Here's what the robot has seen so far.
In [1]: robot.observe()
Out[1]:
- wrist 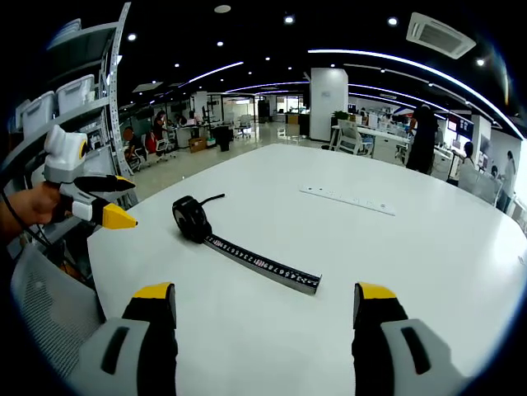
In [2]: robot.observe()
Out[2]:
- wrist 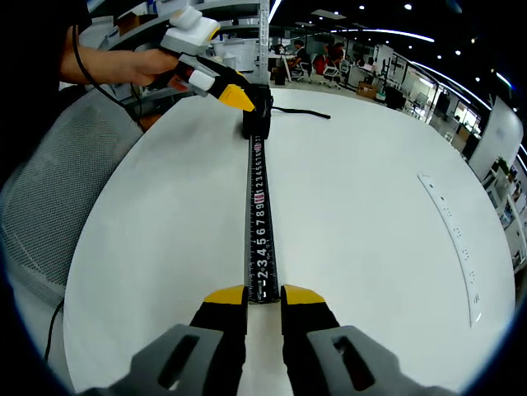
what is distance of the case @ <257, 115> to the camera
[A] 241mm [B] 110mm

[A]

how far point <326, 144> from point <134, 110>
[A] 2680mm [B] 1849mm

[B]

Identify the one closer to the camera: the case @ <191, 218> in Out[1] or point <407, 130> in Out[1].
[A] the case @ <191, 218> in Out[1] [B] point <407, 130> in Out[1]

[A]

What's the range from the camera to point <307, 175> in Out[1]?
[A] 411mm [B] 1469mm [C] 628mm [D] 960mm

[C]

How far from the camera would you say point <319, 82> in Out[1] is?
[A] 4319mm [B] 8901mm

[A]

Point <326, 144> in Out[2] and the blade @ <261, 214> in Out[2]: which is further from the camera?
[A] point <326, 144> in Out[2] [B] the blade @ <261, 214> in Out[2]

[A]

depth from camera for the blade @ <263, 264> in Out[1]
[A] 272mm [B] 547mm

[A]

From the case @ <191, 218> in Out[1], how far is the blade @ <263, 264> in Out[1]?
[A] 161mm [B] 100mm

[A]

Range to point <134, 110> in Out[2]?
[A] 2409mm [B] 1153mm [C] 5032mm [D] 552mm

[B]

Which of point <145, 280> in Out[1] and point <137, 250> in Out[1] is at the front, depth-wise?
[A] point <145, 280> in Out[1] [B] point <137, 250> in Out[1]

[A]

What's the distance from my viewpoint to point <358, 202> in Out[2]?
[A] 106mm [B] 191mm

[B]

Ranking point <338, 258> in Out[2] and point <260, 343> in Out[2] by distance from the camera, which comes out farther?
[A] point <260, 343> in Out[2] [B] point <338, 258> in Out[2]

[B]

